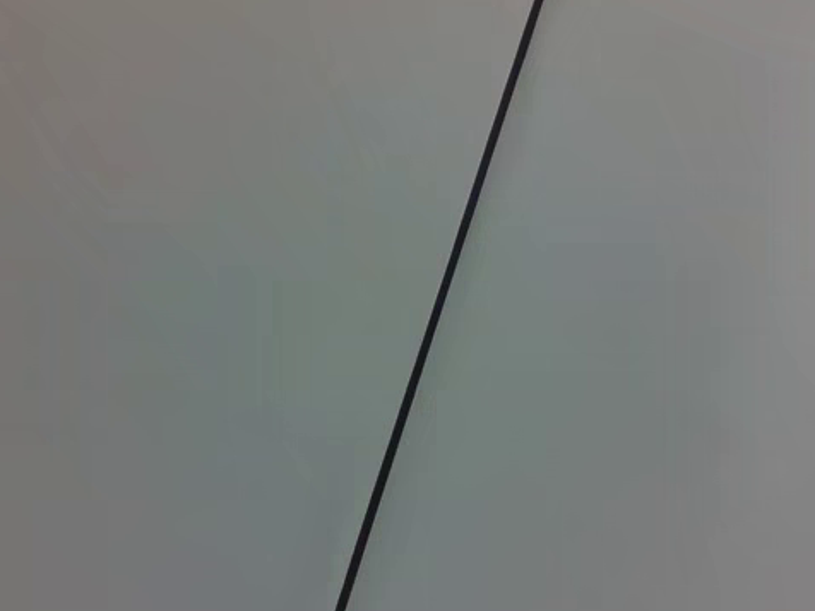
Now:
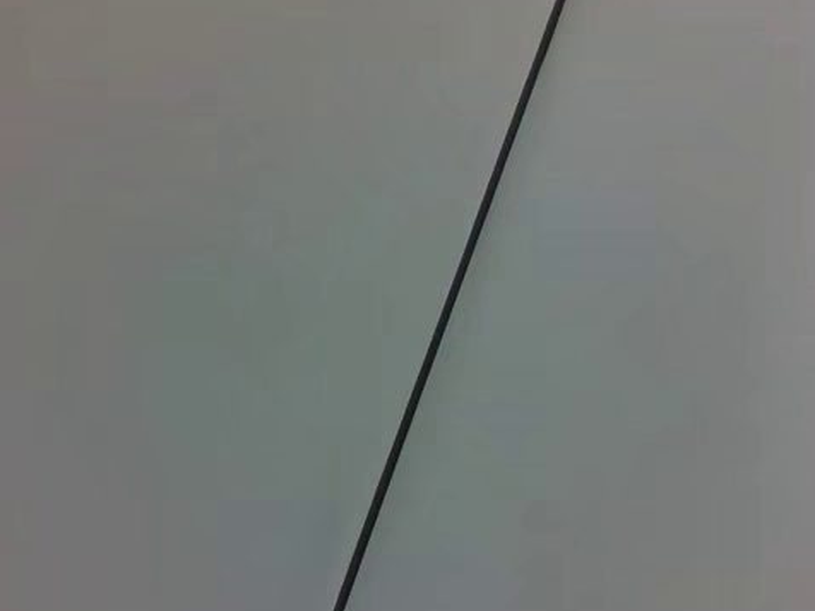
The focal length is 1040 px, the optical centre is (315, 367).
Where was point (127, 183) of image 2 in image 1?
[113, 193]
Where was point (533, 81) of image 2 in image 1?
[514, 80]
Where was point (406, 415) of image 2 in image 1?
[399, 417]
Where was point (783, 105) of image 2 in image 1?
[760, 100]
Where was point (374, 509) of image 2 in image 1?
[370, 512]
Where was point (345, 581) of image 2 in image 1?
[343, 585]
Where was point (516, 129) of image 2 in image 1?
[499, 128]
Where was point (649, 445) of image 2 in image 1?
[639, 441]
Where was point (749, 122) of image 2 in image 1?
[727, 117]
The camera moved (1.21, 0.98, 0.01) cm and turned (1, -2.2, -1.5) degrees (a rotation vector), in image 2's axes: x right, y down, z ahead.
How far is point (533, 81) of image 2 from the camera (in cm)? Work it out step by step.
In image 1: (514, 80)
Lens distortion: small
Corrected for the turn = (514, 80) rotated by (-1, 2.2, 1.5) degrees = (562, 103)
Shift in x = 562 - 533 = 29 px
Pixels from centre = 562 - 315 = 247 px
Depth = (focal length * move right - pixels from centre * move ahead) / shift = (1040 * 1.21 - 247 * 0.01) / 29 = (1258.4 - 2.47) / 29 = 1255.93 / 29 = 43.3 cm
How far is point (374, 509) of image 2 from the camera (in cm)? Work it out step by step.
In image 1: (370, 512)
Lens distortion: small
Corrected for the turn = (370, 512) rotated by (-1, 2.2, 1.5) degrees = (406, 533)
Shift in x = 406 - 374 = 32 px
Pixels from centre = 406 - 315 = 91 px
Depth = (focal length * move right - pixels from centre * move ahead) / shift = (1040 * 1.21 - 91 * 0.01) / 32 = (1258.4 - 0.91) / 32 = 1257.49 / 32 = 39.3 cm
